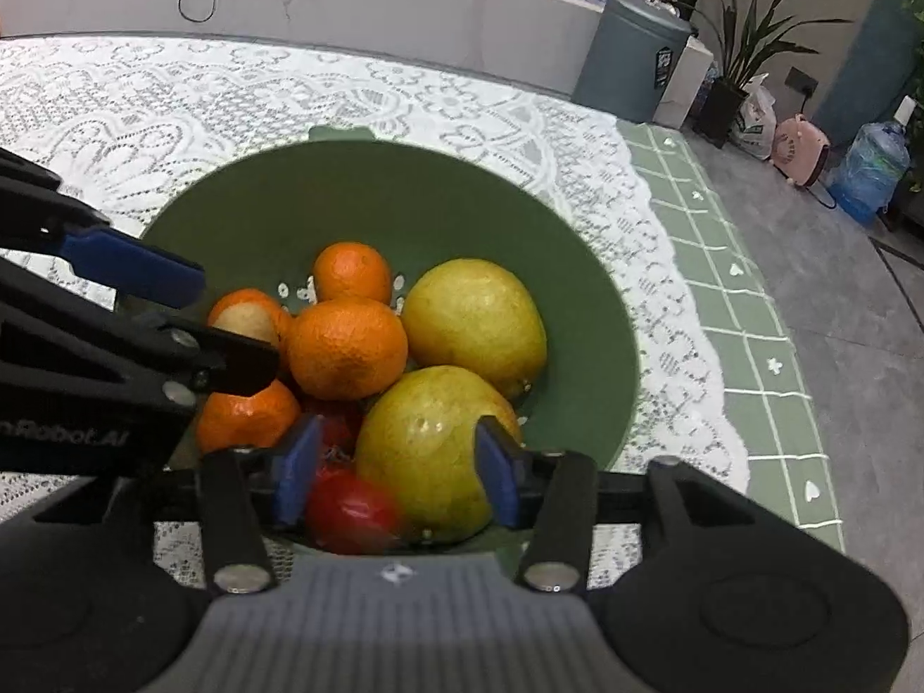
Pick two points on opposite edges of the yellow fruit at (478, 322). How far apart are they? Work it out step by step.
Physical size ≈ 6.6 cm
Edge pixels: (407, 296), (546, 348)
Apparent size = √((546 − 407)² + (348 − 296)²) = 148 px
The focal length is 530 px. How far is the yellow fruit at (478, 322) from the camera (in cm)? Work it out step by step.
Depth = focal length × physical size ÷ apparent size = 530 × 6.6 ÷ 148 = 23.6 cm
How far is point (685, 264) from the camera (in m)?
0.37
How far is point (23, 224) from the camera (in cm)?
12.4
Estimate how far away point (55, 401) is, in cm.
6.9
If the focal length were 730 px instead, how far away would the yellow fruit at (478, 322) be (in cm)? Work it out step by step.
Depth = focal length × physical size ÷ apparent size = 730 × 6.6 ÷ 148 = 32.6 cm
